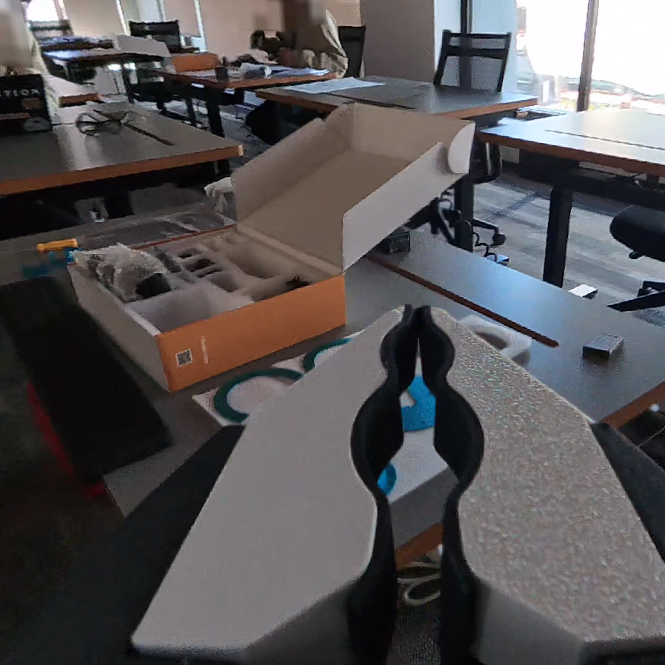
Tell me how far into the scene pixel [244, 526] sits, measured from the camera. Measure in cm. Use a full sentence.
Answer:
The estimated depth of pixel [244, 526] from the camera is 8.0 centimetres.
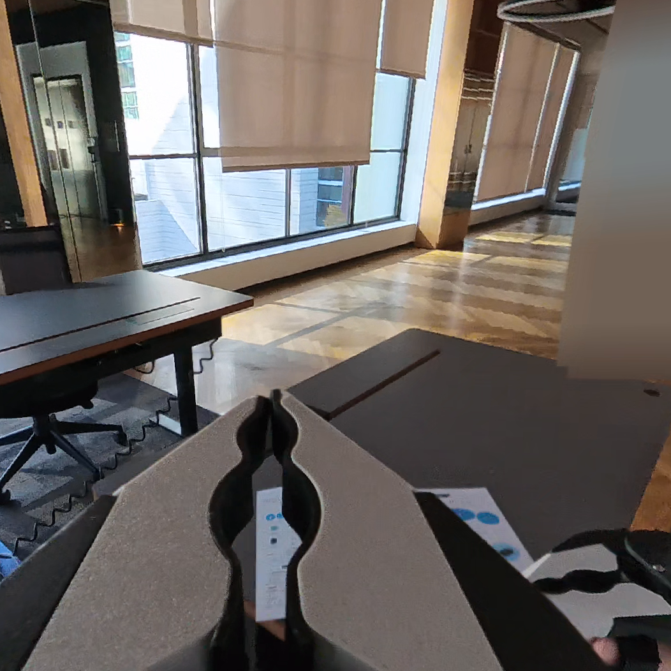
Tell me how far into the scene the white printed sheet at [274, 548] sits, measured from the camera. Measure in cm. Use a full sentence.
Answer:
The estimated depth of the white printed sheet at [274, 548] from the camera is 72.0 centimetres.
